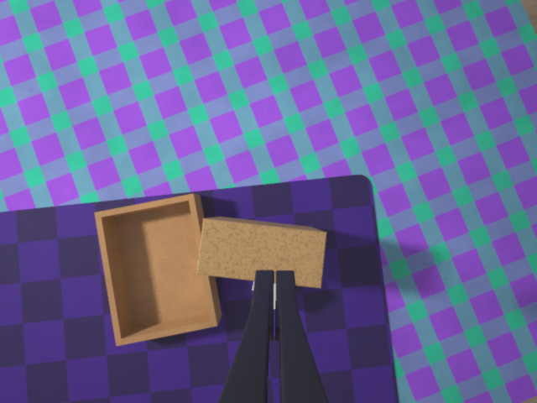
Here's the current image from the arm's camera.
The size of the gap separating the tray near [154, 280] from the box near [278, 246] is 0.4 cm.
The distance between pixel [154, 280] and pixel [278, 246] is 15.0 cm.
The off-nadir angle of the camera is 2 degrees.
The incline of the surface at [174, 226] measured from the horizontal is 0 degrees.
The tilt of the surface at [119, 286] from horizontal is 90 degrees.
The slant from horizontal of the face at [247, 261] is 0 degrees.
